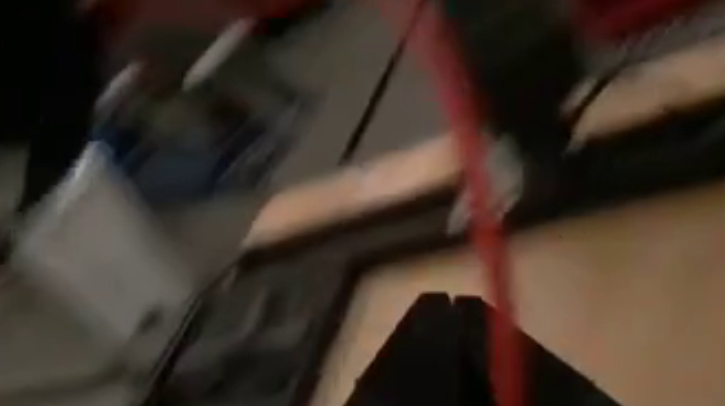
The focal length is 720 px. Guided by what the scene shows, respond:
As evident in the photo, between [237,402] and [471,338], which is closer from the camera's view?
[471,338]

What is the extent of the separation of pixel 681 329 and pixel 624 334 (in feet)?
0.107

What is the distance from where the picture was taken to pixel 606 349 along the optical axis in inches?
15.82

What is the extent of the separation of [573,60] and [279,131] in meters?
1.680

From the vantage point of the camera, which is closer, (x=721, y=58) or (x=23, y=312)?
(x=721, y=58)

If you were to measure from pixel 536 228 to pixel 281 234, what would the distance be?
0.940 ft

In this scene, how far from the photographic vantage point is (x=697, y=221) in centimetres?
43.9

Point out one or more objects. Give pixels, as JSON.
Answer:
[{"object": "red strand", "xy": [491, 230]}]

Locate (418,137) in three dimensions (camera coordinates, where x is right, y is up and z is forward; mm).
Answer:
(209, 237, 2608)

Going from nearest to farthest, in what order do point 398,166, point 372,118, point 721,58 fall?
point 721,58 < point 398,166 < point 372,118

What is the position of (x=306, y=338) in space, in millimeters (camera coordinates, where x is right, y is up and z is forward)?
(-42, -103, 543)

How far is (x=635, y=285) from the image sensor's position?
0.427 meters

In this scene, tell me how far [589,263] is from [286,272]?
285 millimetres

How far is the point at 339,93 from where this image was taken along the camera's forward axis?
135.58 inches

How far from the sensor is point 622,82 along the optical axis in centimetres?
58.5

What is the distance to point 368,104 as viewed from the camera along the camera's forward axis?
10.298 ft

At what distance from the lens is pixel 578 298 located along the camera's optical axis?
444 mm

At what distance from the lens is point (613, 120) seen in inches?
21.36
